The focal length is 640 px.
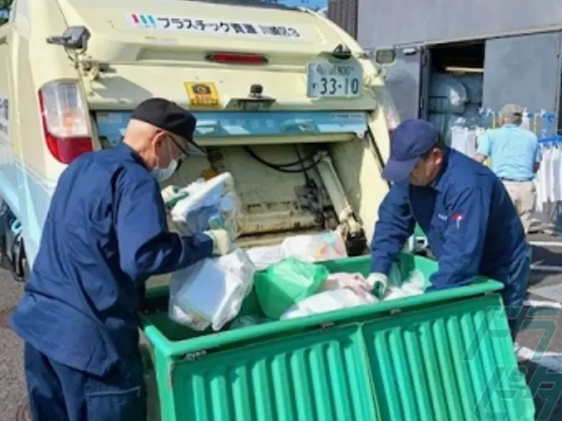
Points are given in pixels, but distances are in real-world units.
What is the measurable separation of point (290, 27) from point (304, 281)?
2398 millimetres

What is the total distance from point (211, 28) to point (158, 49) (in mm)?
481

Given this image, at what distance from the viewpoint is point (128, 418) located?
7.52 feet

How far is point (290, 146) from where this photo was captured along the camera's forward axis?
4575 mm

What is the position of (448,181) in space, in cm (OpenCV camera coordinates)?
(72, -13, 277)

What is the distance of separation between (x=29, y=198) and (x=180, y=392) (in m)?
2.20

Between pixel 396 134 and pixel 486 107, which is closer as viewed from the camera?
pixel 396 134

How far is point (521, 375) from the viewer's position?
2.69 m

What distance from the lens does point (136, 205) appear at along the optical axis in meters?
2.13

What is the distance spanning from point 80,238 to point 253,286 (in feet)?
2.93

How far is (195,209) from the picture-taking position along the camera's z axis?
8.64 ft

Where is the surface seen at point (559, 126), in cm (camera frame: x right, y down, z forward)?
(352, -106, 808)

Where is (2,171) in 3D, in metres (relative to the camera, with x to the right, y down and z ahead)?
(-2.05, -0.29, 4.71)

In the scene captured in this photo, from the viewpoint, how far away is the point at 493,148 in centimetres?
623

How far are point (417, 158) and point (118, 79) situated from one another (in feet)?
5.96

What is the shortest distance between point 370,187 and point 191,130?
2284 millimetres

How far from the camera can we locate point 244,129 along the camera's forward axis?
12.9 feet

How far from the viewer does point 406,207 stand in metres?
3.21

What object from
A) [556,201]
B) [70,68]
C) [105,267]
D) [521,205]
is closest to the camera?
[105,267]

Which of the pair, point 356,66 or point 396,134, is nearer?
point 396,134

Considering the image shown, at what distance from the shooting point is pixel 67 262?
2.23m

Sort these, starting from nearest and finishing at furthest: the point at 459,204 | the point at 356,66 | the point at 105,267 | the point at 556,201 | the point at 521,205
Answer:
the point at 105,267
the point at 459,204
the point at 356,66
the point at 521,205
the point at 556,201

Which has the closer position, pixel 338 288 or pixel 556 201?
pixel 338 288
